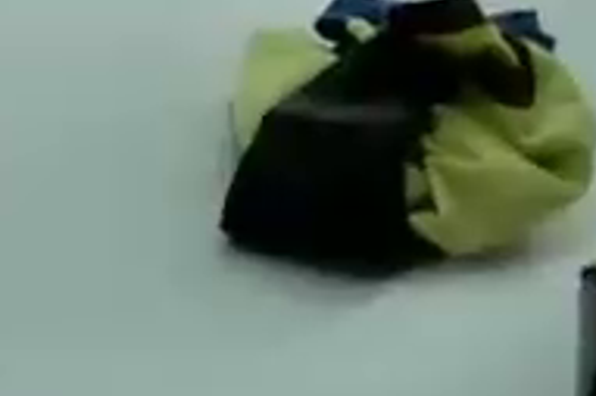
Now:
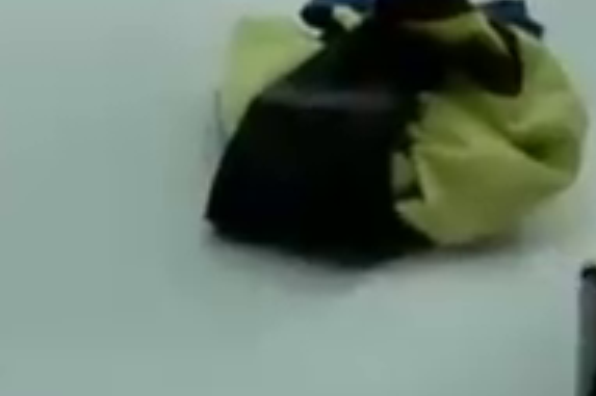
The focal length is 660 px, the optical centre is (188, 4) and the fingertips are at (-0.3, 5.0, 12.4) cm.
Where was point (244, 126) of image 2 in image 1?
[259, 138]
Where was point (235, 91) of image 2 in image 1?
[249, 103]
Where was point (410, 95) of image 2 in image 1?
[423, 107]
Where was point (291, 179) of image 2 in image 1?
[304, 190]
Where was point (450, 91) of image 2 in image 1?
[463, 104]
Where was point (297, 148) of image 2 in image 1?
[311, 159]
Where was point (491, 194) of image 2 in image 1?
[502, 205]
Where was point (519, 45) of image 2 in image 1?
[531, 57]
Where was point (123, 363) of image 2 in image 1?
[135, 374]
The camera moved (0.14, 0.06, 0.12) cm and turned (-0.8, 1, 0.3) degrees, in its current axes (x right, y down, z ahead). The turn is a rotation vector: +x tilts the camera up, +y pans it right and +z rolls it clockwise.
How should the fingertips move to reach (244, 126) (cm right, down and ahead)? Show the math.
In image 1: (259, 138)
Lens distortion: small
Corrected for the turn = (259, 138) rotated by (0.8, -1, -0.3) degrees = (248, 128)
Parallax in x = 248 - 244 = 4 px, too small to triangulate
Depth ≈ 27.5 cm
Right of the camera = (x - centre x) · depth / focal length = (244 - 188) · 27.5 / 660 = 2.3 cm
Down from the camera = (y - centre y) · depth / focal length = (126 - 4) · 27.5 / 660 = 5.1 cm
From the fingertips = (right, down, depth) - fingertips = (2.3, 5.1, 27.5) - (-0.3, 5.0, 12.4) = (2.6, 0.1, 15.1) cm
Between the fingers? no
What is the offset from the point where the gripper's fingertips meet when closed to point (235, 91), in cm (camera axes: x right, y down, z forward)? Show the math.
In image 1: (249, 103)
Lens distortion: small
Corrected for the turn = (249, 103) rotated by (0.8, -1, -0.3) degrees = (238, 93)
Parallax in x = 238 - 235 = 3 px, too small to triangulate
Depth ≈ 32.1 cm
Right of the camera = (x - centre x) · depth / focal length = (235 - 188) · 32.1 / 660 = 2.3 cm
Down from the camera = (y - centre y) · depth / focal length = (91 - 4) · 32.1 / 660 = 4.2 cm
From the fingertips = (right, down, depth) - fingertips = (2.3, 4.2, 32.1) - (-0.3, 5.0, 12.4) = (2.6, -0.8, 19.7) cm
Between the fingers? no
